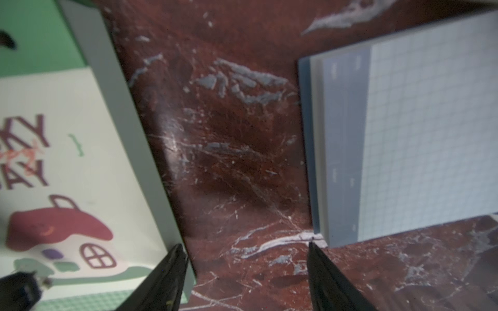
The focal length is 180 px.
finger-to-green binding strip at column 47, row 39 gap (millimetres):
107
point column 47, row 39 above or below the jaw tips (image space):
above
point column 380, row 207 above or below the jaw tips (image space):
above
